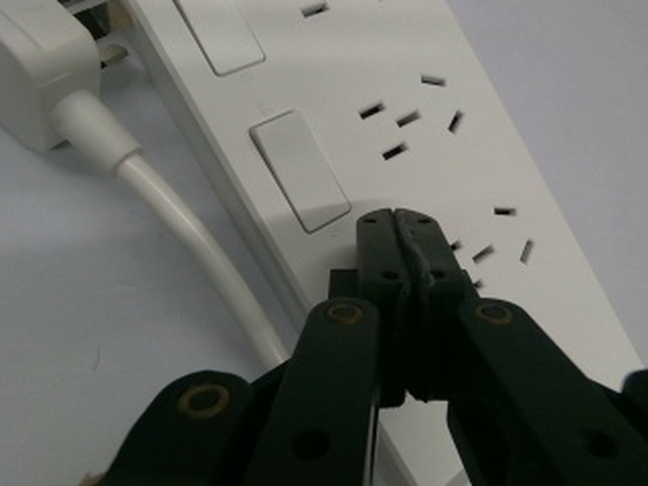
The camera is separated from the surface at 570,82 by 17.5 centimetres.
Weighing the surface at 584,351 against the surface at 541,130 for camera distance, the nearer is the surface at 584,351.
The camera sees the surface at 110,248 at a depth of 12.0 centimetres.
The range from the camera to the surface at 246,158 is 10.9 centimetres.
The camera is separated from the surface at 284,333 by 12.9 centimetres.
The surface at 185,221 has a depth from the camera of 10.7 centimetres.
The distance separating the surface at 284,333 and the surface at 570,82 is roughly 15.4 centimetres.
